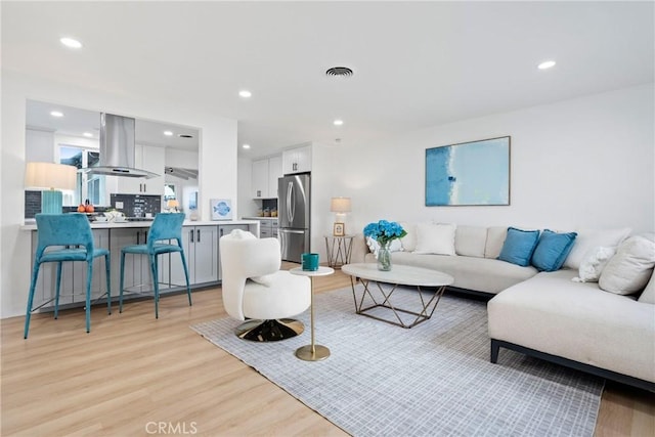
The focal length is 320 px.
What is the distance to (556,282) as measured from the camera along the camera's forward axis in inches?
99.3

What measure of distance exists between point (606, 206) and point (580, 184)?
333 mm

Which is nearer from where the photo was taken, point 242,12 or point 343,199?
point 242,12

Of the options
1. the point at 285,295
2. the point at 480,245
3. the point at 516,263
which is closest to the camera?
the point at 285,295

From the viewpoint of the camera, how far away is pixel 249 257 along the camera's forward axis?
2.34 metres

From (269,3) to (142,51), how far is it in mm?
1298

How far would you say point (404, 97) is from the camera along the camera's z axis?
3.65 meters

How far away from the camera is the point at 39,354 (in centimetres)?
225

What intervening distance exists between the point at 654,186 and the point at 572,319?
2.43m

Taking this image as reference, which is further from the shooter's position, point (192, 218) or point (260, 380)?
point (192, 218)

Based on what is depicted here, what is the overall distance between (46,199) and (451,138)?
4.98m

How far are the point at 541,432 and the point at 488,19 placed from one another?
2.44 m

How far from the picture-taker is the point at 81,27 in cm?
228

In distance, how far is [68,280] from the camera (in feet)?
10.4

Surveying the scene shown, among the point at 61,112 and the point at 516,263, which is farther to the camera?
the point at 61,112

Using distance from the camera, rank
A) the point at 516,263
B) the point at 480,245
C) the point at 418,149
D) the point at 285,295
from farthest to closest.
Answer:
the point at 418,149, the point at 480,245, the point at 516,263, the point at 285,295

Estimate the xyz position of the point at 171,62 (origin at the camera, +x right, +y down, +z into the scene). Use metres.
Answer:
(-1.38, -1.37, 2.80)

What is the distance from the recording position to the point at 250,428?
4.94ft

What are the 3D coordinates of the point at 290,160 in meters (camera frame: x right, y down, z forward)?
(-0.77, -1.20, 6.52)

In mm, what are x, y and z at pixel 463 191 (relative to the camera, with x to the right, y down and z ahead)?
(1948, -382, 4555)

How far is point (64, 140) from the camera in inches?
223

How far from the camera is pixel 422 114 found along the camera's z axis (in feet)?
14.0

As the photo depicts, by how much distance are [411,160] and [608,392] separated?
12.7 feet
